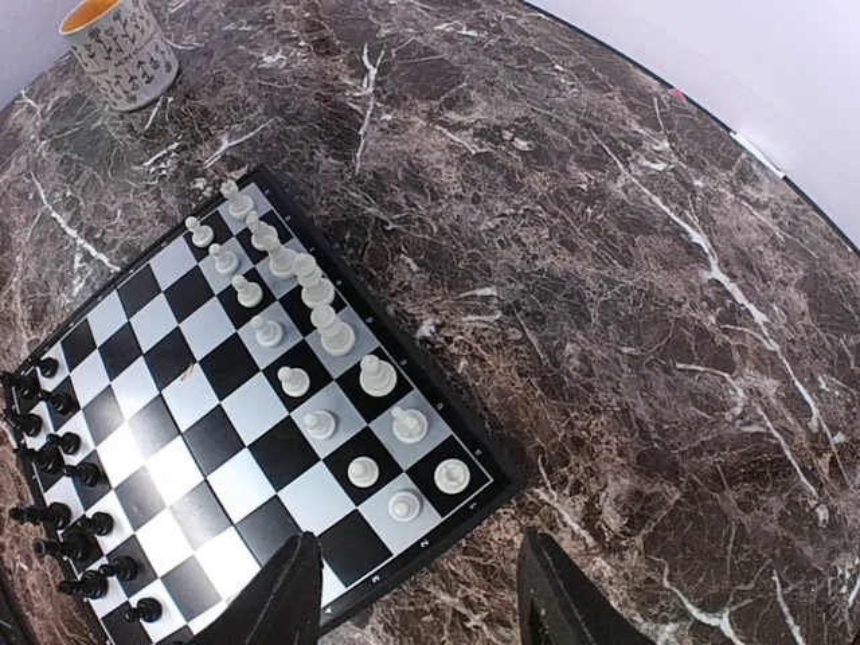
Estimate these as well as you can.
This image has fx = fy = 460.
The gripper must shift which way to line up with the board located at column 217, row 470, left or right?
Left
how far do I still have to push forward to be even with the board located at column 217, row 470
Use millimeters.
Approx. 113 mm
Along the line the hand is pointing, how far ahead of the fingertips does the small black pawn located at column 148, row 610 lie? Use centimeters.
Approx. 4.5 cm
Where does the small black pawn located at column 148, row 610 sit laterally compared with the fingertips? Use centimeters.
Left 15.6 cm
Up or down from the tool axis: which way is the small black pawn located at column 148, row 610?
Down
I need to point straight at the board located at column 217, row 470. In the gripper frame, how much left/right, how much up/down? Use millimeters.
Left 114 mm, down 89 mm
